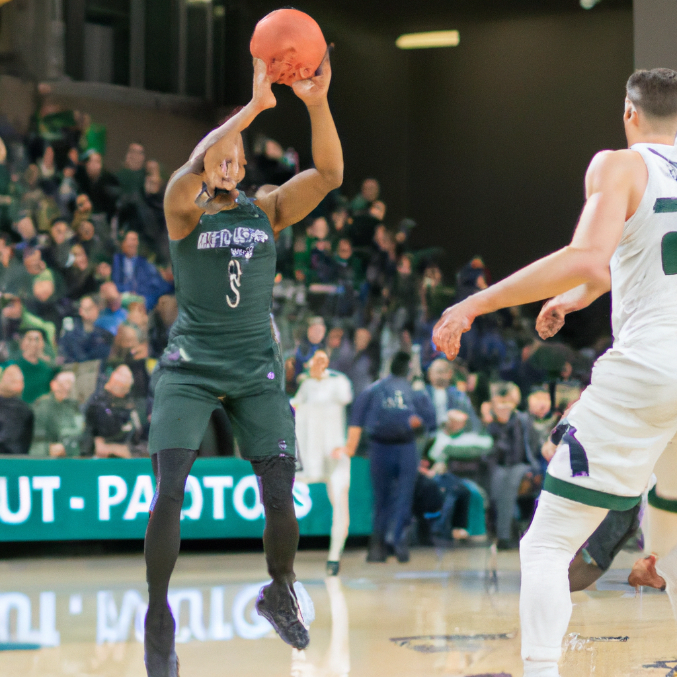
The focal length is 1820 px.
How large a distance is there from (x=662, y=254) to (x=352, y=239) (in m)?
17.5

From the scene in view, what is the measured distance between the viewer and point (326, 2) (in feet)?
98.6

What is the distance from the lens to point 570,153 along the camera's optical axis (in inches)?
1149

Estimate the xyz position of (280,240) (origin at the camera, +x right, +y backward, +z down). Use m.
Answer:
(-0.71, -22.36, -1.20)

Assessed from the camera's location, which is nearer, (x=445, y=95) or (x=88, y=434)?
(x=88, y=434)

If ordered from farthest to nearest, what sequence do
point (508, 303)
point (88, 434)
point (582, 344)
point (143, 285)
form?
point (582, 344), point (143, 285), point (88, 434), point (508, 303)

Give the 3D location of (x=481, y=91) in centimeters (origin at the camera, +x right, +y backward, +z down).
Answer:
(241, -3064, -416)

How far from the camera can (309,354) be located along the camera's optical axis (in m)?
18.5

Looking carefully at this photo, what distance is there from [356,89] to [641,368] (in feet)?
84.3

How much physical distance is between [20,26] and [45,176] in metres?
4.92

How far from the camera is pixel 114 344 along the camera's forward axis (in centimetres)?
1799

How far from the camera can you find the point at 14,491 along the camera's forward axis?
16140 millimetres

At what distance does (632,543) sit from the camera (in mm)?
16602

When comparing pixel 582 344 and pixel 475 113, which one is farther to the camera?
pixel 475 113

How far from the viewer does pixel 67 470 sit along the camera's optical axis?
16.3 m

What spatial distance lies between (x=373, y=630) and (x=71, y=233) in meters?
11.4

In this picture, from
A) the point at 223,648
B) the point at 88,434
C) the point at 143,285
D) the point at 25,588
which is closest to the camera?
the point at 223,648

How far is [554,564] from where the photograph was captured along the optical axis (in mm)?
5520

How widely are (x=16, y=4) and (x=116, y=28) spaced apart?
92.3 inches

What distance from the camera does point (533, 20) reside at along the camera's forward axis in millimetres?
29687

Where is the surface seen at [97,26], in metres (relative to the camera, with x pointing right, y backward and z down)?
(-3.66, -27.57, -4.74)

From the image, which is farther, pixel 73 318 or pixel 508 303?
pixel 73 318

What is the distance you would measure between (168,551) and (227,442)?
11165 millimetres
